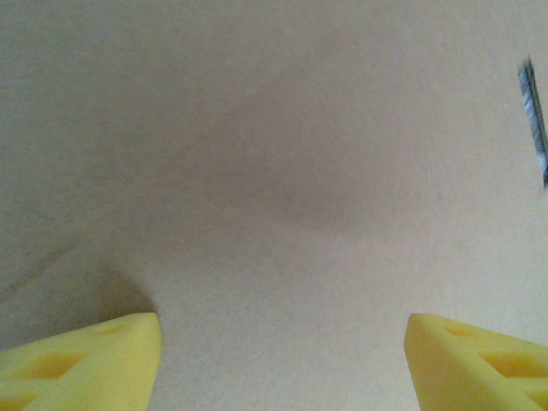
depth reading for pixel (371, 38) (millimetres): 98
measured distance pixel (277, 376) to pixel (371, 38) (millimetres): 115
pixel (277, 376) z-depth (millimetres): 119
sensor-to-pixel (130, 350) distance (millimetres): 77
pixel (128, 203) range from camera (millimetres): 85
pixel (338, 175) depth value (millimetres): 106
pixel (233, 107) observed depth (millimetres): 88
